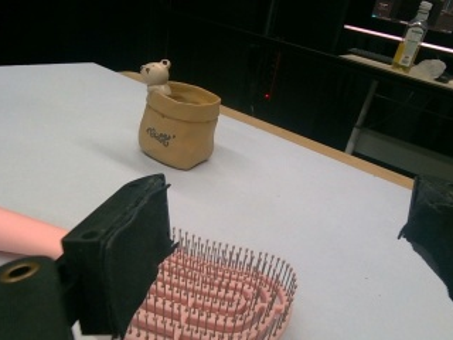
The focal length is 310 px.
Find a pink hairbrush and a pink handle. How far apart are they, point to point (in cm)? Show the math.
Pink hairbrush: at (220, 295), depth ~ 19.7 cm
Pink handle: at (2, 230), depth ~ 18.6 cm
Gap in the image plane ~ 13.8 cm
Depth gap = 19.7 - 18.6 = 1.1 cm
Distance = sqrt(gap in the image plane**2 + depth gap**2) = sqrt(13.8**2 + 1.1**2) = 13.8 cm
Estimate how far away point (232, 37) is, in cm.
127.5
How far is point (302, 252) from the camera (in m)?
0.262
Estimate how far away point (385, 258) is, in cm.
28.0
